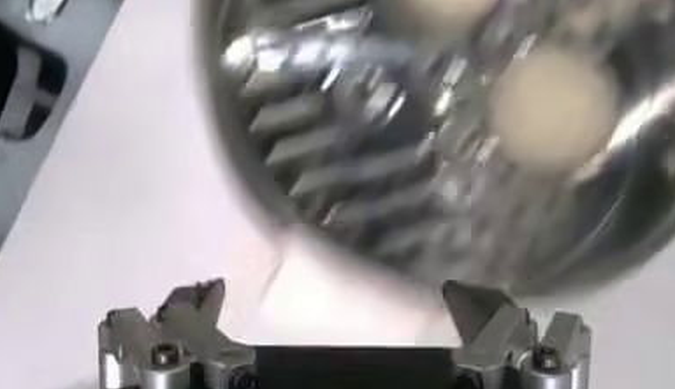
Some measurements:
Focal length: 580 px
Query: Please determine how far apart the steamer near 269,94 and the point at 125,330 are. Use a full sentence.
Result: distance from the steamer near 269,94 to the point at 125,330 is roughly 22.0 cm
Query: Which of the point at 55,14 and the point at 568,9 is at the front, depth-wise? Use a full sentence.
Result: Of the point at 568,9 and the point at 55,14, the one nearer the lens is the point at 568,9.
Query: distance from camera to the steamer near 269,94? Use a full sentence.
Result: Looking through the camera, the steamer near 269,94 is about 35.8 cm away.
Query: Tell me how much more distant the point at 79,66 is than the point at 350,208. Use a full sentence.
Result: The depth of the point at 79,66 exceeds that of the point at 350,208 by 64.2 cm.
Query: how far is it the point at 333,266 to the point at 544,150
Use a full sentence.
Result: Going straight from the point at 333,266 to the point at 544,150 covers 15.1 cm.
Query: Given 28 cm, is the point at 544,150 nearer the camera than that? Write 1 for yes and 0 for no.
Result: 0
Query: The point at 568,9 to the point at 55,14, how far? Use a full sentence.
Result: The actual distance between the point at 568,9 and the point at 55,14 is close to 95.4 cm.
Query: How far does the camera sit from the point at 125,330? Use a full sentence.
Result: The point at 125,330 is at a depth of 16.3 cm.
